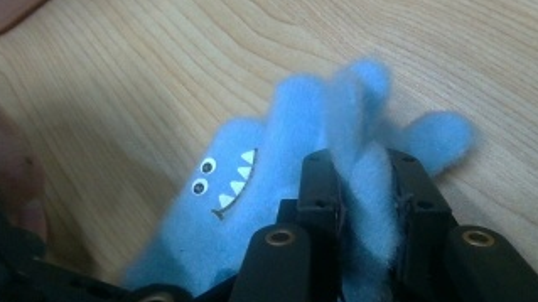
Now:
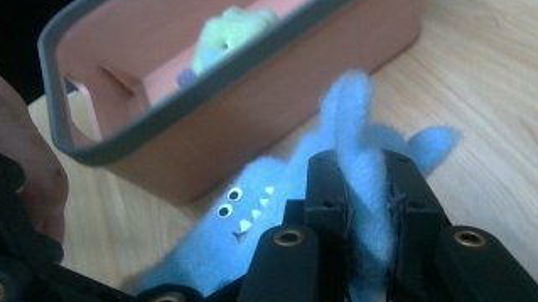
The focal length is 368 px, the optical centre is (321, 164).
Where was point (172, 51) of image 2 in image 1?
out of view
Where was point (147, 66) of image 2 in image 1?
out of view
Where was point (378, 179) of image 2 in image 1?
moved
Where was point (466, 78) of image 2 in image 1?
out of view
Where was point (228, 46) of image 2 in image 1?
out of view
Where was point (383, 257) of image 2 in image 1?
moved
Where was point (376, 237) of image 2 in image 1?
moved
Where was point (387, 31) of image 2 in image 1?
out of view
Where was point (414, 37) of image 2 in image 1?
out of view
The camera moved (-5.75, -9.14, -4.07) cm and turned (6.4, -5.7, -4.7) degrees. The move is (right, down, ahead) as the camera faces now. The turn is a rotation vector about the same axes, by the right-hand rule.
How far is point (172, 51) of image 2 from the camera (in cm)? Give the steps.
Same point in image 1: out of view, so can't triangulate
Depth: about 36.8 cm
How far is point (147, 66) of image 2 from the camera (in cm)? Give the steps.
Same point in image 1: out of view, so can't triangulate
Depth: about 36.4 cm
